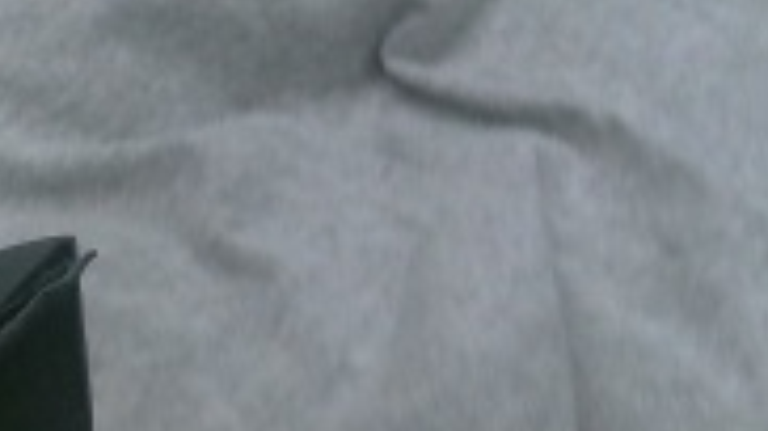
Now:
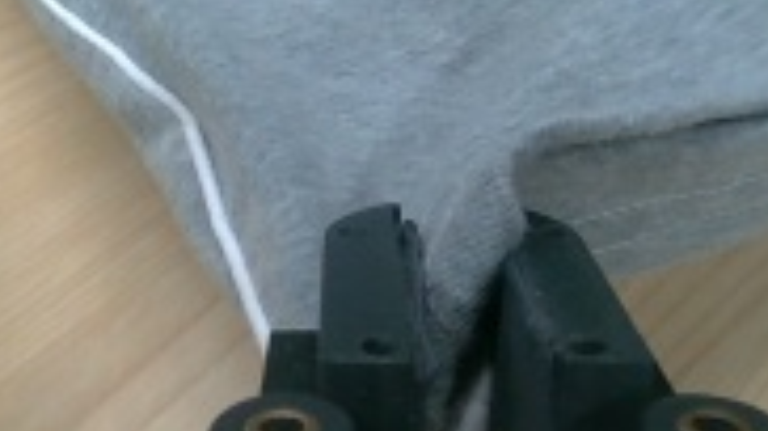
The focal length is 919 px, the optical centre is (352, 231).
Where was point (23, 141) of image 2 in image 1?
out of view
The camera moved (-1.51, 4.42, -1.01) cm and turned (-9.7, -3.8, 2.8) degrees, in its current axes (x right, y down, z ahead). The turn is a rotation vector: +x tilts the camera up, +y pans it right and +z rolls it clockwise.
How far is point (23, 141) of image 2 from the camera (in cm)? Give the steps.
In image 1: out of view, so can't triangulate
Depth by eye: about 21.6 cm
